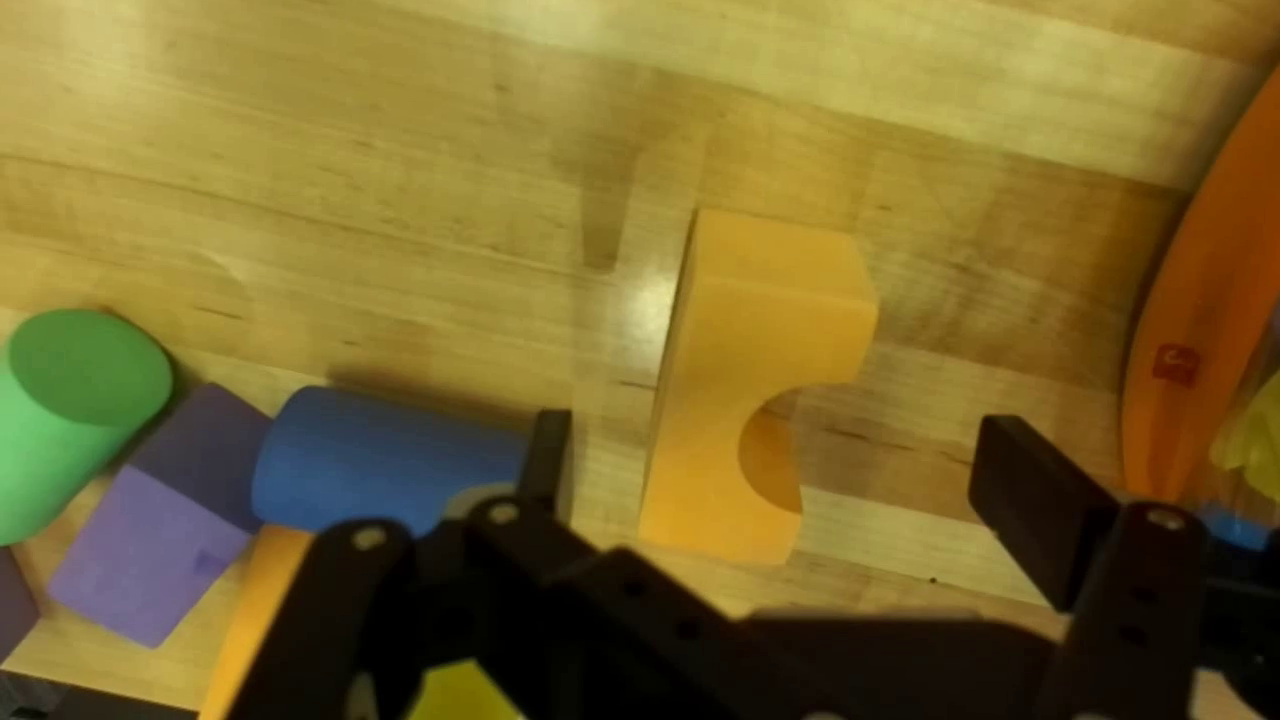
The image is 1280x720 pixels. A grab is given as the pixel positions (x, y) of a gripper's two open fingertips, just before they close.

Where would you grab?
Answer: [[572, 363], [863, 400]]

